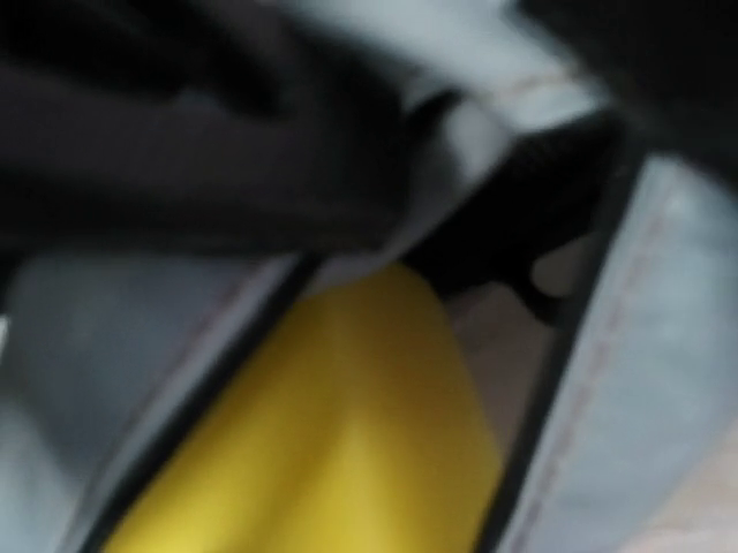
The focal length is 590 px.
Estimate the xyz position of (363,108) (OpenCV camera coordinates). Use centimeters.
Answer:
(0.0, -1.8, 6.3)

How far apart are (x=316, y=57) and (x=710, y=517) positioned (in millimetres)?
155

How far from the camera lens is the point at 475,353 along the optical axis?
0.15m

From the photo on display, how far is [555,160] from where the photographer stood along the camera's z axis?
141mm

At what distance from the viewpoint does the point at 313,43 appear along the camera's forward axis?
6.1 cm

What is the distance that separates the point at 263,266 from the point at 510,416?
0.362 ft

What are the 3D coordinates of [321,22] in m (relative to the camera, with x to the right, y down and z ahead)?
(-0.005, -0.028, 0.062)

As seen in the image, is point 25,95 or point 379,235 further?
point 379,235

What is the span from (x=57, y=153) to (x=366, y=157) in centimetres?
3.0

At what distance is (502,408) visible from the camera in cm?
15.0

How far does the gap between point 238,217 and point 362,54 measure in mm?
28

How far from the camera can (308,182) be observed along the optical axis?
5.4 cm

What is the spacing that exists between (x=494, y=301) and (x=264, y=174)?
0.342 feet

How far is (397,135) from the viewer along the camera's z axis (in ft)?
0.21

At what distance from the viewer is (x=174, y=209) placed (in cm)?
4.7

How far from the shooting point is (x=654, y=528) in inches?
5.66

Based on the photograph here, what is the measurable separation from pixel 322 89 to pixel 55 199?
0.096 ft

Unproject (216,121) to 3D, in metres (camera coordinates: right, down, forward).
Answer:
(-0.013, -0.014, 0.050)

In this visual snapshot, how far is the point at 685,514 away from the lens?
14.1 centimetres
